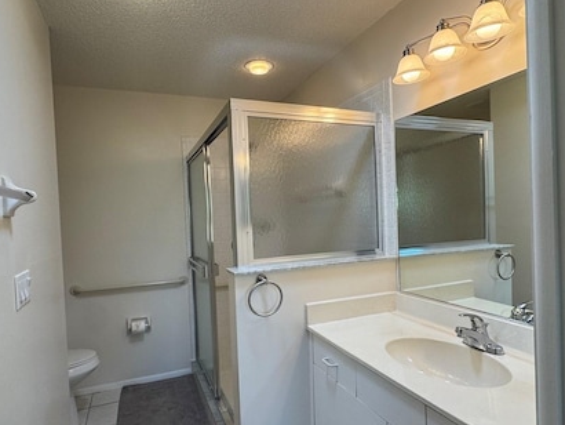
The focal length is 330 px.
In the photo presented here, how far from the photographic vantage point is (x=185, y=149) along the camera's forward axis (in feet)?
9.99

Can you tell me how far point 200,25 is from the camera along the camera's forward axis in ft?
6.44

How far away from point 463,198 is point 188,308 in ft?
7.97

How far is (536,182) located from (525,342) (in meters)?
1.03

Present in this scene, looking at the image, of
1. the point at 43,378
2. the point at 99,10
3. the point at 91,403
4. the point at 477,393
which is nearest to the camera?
the point at 477,393

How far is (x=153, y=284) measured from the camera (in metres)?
2.88

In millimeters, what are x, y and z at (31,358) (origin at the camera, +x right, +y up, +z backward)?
(-976, -566, -1250)

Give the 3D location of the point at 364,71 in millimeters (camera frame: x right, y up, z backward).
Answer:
(504, 867, -2101)

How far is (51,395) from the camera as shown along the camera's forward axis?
147cm

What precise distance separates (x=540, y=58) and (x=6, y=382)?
154cm

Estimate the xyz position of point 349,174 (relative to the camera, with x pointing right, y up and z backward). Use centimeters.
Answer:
(39, 21, -196)

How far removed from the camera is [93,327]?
2.69m

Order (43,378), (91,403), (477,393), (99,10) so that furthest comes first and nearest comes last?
(91,403), (99,10), (43,378), (477,393)

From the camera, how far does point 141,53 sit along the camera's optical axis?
7.36ft

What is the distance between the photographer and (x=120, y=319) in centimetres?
278

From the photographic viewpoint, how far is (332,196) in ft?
6.32

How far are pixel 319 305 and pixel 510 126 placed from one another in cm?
116

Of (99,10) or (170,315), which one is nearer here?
(99,10)

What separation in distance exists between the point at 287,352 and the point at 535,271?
1322 mm

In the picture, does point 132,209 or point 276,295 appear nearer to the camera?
point 276,295

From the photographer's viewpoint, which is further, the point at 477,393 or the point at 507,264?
the point at 507,264

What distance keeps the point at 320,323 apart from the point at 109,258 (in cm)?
199

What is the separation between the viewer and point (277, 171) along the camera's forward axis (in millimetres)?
1792
